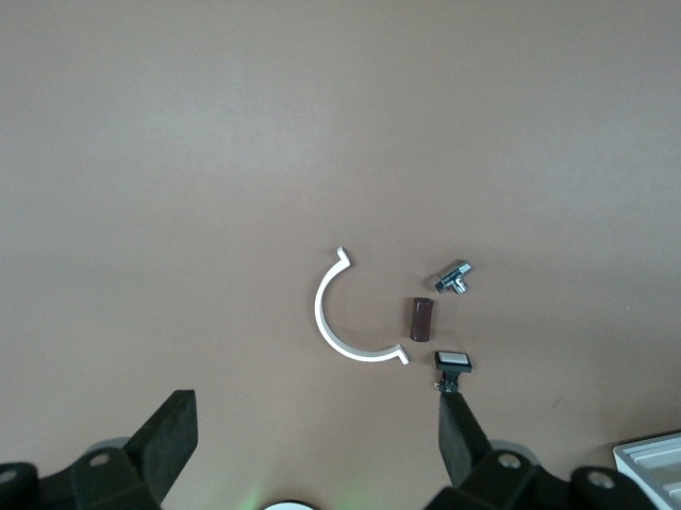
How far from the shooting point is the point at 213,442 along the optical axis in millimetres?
686

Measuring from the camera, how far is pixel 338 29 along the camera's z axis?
0.56m

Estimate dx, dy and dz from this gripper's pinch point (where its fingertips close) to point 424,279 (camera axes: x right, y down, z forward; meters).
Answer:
(0.130, -0.032, 0.451)

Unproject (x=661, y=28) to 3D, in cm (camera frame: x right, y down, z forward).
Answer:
(41.5, -30.3, 53.8)

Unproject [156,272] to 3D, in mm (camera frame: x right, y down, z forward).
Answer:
(-292, 20, 642)

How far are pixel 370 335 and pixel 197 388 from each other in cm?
29.8

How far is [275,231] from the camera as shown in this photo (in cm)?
61.8

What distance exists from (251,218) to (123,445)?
1.694ft

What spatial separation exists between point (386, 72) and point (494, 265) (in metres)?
0.31

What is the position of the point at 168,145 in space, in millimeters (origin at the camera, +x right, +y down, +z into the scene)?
(-259, -170, 607)

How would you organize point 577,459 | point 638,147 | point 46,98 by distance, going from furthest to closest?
1. point 577,459
2. point 46,98
3. point 638,147

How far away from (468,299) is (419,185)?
184mm

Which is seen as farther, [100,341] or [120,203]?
[100,341]

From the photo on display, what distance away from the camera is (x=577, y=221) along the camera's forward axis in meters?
0.59

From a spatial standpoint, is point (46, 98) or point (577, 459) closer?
point (46, 98)

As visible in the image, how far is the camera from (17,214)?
2.101 feet

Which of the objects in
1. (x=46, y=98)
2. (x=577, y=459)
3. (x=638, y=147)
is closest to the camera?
(x=638, y=147)

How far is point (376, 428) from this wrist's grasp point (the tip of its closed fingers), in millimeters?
543

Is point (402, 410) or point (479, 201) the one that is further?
point (402, 410)

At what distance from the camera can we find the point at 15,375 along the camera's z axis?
2.259ft

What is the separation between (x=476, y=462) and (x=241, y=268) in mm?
556

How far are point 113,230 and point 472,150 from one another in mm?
552

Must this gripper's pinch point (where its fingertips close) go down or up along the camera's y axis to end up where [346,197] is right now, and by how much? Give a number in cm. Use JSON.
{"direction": "up", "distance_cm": 15.3}

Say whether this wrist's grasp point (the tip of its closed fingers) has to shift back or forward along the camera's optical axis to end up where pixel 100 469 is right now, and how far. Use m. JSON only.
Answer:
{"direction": "back", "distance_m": 0.062}

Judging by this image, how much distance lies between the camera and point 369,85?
574mm

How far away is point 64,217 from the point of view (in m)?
0.64

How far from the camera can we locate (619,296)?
599mm
